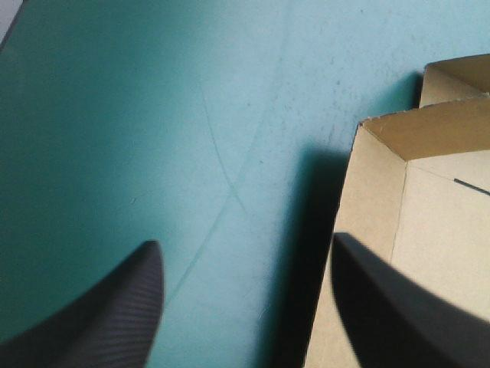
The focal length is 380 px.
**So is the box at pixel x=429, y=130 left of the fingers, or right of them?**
The box at pixel x=429, y=130? right.

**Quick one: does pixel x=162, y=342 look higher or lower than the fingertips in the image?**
Pixel x=162, y=342 is lower in the image.

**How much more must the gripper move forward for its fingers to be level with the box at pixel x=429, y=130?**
Roughly 0.188 metres ahead of the tips.

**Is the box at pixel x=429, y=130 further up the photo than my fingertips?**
Yes.

